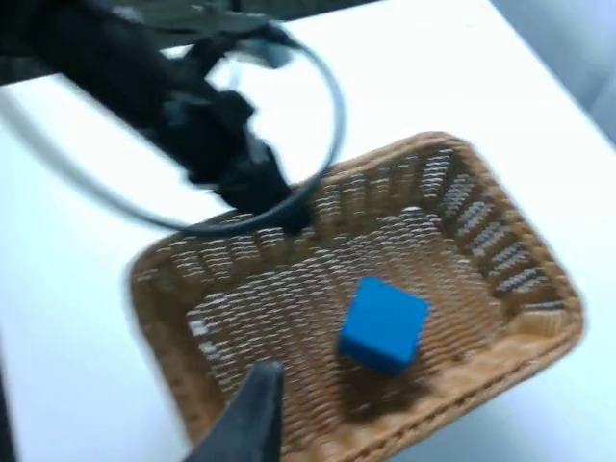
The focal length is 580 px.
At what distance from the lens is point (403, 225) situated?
0.593 metres

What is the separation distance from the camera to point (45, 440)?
1.629ft

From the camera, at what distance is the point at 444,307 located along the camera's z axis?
55.1 cm

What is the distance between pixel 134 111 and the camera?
13.42 inches

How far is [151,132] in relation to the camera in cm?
35.1

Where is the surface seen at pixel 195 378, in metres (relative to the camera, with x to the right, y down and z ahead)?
(-0.085, 0.100, 0.451)

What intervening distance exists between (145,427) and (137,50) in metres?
0.321

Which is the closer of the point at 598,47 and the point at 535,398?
the point at 535,398

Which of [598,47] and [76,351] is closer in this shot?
[76,351]

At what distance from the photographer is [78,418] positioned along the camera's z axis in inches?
19.95

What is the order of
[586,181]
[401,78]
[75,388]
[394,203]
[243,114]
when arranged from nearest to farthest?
[243,114] < [75,388] < [394,203] < [586,181] < [401,78]

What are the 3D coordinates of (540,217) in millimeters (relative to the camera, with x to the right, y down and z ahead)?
(252, -33, 637)

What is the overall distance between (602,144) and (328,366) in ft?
1.424

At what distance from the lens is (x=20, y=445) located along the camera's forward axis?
1.617 ft

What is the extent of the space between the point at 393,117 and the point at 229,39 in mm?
373

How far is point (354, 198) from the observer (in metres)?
0.536

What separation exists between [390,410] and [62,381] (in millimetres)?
287
